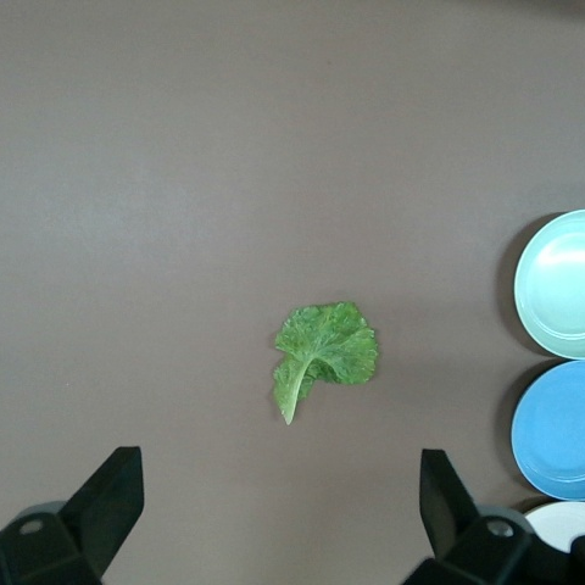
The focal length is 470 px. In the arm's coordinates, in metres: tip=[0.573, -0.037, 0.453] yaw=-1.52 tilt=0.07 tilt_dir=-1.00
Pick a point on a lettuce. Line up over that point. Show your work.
Lettuce: pixel (327, 341)
Going straight down, the gripper lands at: (281, 327)
Gap right in the image ≈ 0.058 m
Gap up in the image ≈ -0.018 m
Image right, in the arm's axes = (cos(yaw), sin(yaw)) = (cos(-1.52), sin(-1.52)) = (0.051, -0.999)
Image up, in the arm's axes = (-sin(yaw), cos(yaw)) = (0.999, 0.051)
Move = gap right · image right + gap up · image up = 0.058 · (0.051, -0.999) + (-0.018) · (0.999, 0.051) = (-0.015, -0.059) m
Goal = tip + move = (0.573, -0.037) + (-0.015, -0.059) = (0.558, -0.096) m
Length of the move = √((-0.015)² + (-0.059)²) = 0.061 m
Lined up already (within 0.02 m)? 0.061 ≥ 0.02, so no
